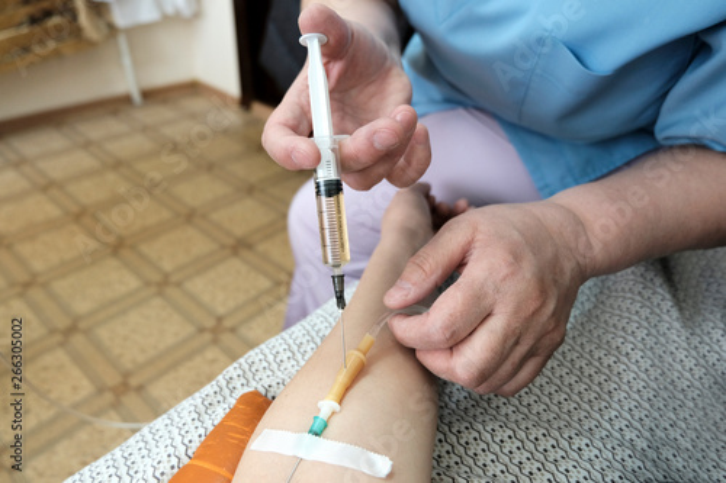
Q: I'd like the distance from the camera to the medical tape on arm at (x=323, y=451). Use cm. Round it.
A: 35
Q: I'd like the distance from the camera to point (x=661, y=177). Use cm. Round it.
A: 46
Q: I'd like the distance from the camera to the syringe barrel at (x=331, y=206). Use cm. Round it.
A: 38
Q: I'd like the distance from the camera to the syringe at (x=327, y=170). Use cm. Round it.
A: 38
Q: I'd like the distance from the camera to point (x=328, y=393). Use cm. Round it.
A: 38
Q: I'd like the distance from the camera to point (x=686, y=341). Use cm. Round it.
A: 47
